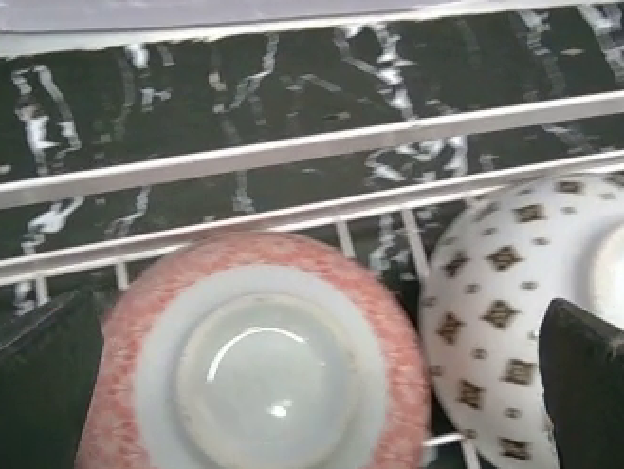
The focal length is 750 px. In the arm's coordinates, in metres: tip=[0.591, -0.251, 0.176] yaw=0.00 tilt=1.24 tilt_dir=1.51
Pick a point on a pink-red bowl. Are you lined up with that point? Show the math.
Pink-red bowl: at (255, 416)
Going straight down, the gripper lands at: (283, 361)
Offset right in the picture ≈ -0.007 m
Offset up in the picture ≈ -0.014 m
Picture right, in the arm's axes = (cos(yaw), sin(yaw)) = (cos(0.00), sin(0.00)) = (1.000, 0.000)
Picture up, in the arm's axes = (-sin(yaw), cos(yaw)) = (0.000, 1.000)
Move = offset right × picture right + offset up × picture up = -0.007 × (1.000, 0.000) + (-0.014) × (0.000, 1.000) = (-0.007, -0.014) m
New position = tip + move = (0.591, -0.251) + (-0.007, -0.014) = (0.584, -0.265) m
Distance to move = √((-0.007)² + (-0.014)²) = 0.016 m
Lined up (within 0.02 m)? 0.016 < 0.02, so yes
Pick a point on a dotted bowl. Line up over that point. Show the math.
Dotted bowl: at (490, 312)
Going straight down, the gripper lands at: (283, 361)
Offset right in the picture ≈ 0.068 m
Offset up in the picture ≈ 0.022 m
Picture right, in the arm's axes = (cos(yaw), sin(yaw)) = (cos(0.00), sin(0.00)) = (1.000, 0.000)
Picture up, in the arm's axes = (-sin(yaw), cos(yaw)) = (0.000, 1.000)
Move = offset right × picture right + offset up × picture up = 0.068 × (1.000, 0.000) + 0.022 × (0.000, 1.000) = (0.068, 0.022) m
New position = tip + move = (0.591, -0.251) + (0.068, 0.022) = (0.659, -0.229) m
Distance to move = √(0.068² + 0.022²) = 0.071 m
Already lined up (within 0.02 m)? 0.071 ≥ 0.02, so no
